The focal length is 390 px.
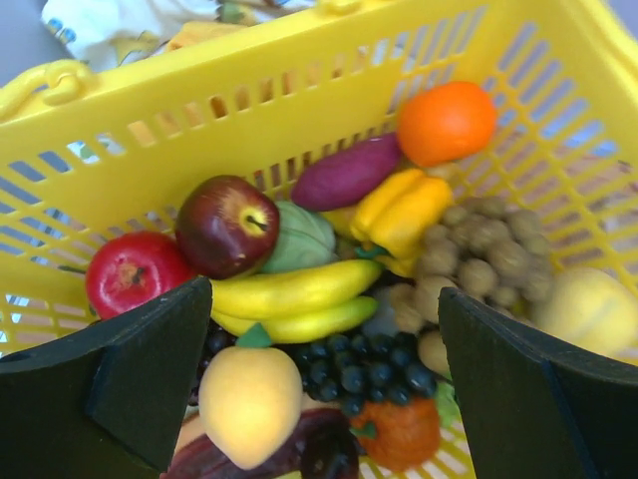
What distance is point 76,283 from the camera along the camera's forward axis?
0.34 meters

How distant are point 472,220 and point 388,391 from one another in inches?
5.32

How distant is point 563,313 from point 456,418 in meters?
0.13

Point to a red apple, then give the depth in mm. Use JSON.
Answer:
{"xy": [135, 271], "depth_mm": 285}

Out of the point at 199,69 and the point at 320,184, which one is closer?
the point at 199,69

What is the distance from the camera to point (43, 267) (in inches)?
11.87

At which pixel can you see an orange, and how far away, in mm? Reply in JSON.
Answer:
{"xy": [446, 122], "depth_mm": 289}

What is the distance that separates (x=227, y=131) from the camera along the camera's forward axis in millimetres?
258

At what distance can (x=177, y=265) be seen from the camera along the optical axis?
29.8 cm

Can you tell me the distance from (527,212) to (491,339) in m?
0.19

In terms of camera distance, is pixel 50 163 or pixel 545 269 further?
pixel 545 269

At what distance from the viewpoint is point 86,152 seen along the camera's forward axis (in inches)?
9.12

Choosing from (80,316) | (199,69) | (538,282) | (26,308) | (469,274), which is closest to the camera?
(199,69)

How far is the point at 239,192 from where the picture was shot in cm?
27.2

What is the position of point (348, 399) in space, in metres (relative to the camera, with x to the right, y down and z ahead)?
(0.017, 0.113, 0.279)

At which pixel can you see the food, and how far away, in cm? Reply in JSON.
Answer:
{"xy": [299, 299], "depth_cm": 29.8}

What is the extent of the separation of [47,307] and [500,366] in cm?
34.6

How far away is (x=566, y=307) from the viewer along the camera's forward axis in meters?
0.25

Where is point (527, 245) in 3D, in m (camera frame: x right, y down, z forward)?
(0.135, 0.002, 0.258)

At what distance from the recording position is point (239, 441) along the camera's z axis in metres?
0.27
